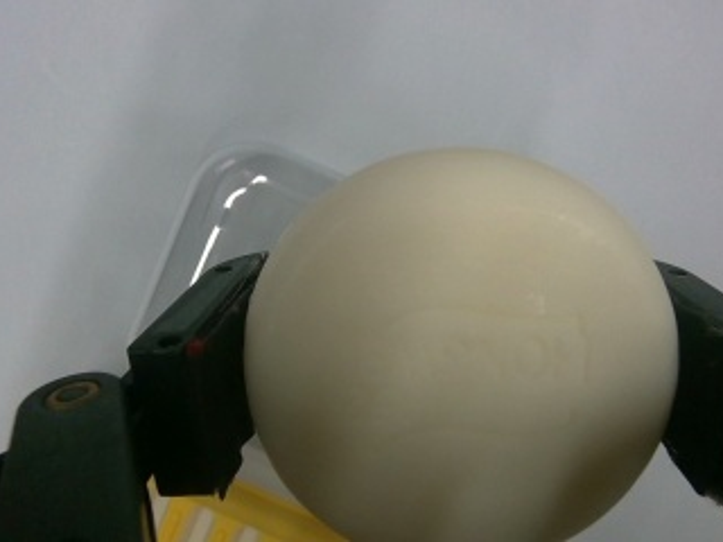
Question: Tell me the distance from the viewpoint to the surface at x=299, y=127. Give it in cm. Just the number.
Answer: 17.6

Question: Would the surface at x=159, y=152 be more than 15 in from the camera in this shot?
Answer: nope

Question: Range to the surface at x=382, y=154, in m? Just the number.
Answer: 0.174

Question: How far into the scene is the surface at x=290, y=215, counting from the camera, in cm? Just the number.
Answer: 17.8

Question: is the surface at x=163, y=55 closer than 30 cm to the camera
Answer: yep

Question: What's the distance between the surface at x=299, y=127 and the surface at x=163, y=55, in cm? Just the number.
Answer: 5.5

